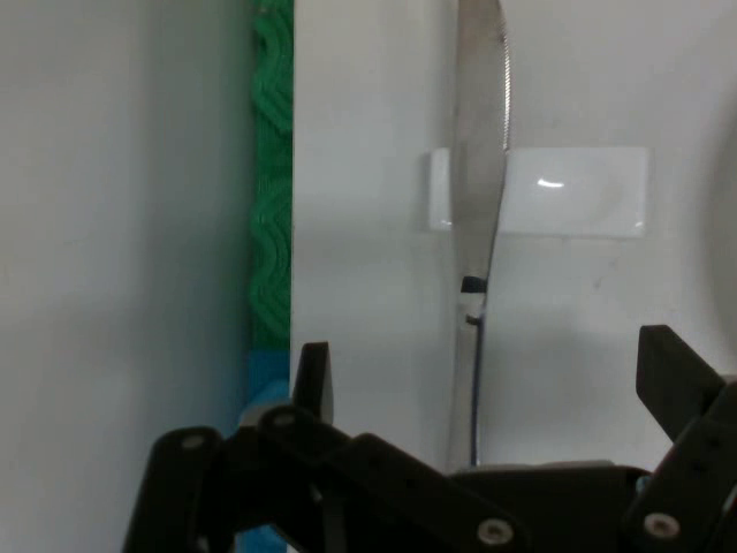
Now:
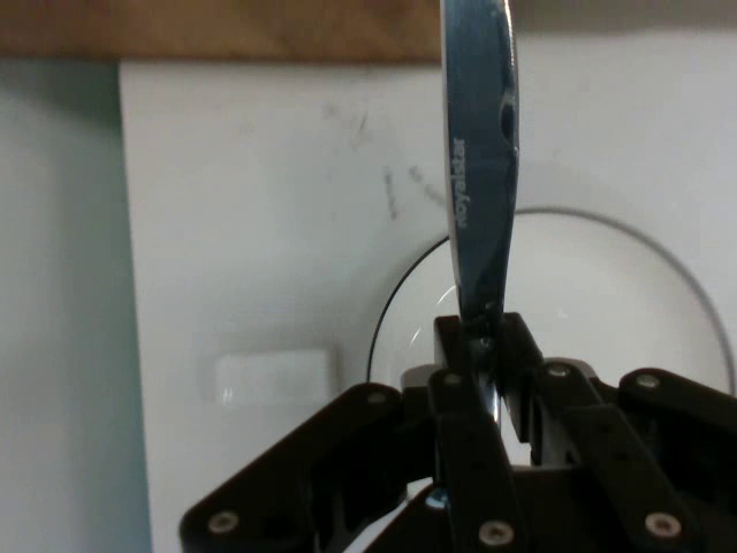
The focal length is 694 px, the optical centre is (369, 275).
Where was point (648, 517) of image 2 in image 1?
on the gripper
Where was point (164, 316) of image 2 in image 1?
[345, 96]
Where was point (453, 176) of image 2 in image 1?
moved
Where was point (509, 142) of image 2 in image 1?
moved
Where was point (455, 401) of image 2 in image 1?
on the gripper
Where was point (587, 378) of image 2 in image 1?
on the gripper
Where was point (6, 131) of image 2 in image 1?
out of view
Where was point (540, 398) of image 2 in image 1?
on the gripper
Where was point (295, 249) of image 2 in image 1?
out of view
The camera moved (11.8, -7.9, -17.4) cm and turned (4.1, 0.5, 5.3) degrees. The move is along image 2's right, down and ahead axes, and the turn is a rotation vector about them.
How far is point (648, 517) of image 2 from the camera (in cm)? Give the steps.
Same point in image 1: it moves with the camera, so can't triangulate
Estimated depth ≈ 9.6 cm
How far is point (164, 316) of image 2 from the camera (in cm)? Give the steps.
Same point in image 1: (345, 96)
Lens distortion: small
Without the rotation = (345, 96) rotated by (-4.1, -0.5, -5.3) degrees = (325, 151)
Shift in y = 151 - 316 = -165 px
Pixels from centre = 151 - 275 = -124 px
Depth = (focal length * move down - pixels from centre * move ahead) / shift = (694 * (-7.9) - (-124) * (-17.4)) / (-165) = (-5482.6 - 2157.6) / (-165) = -7640.2 / (-165) = 46.3 cm
